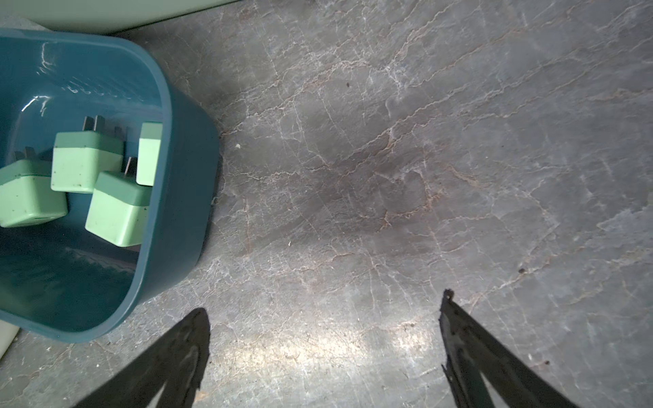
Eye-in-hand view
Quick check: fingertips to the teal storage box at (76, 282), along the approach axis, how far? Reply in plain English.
Along the gripper's pointing direction, the teal storage box at (76, 282) lies ahead of the fingertips by 6.9 centimetres.
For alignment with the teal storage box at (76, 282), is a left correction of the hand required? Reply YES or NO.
YES
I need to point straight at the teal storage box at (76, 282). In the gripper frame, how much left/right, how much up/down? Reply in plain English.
In the gripper frame, pointing the fingers straight at the teal storage box at (76, 282) calls for a shift of 19.4 centimetres left and 4.6 centimetres down.
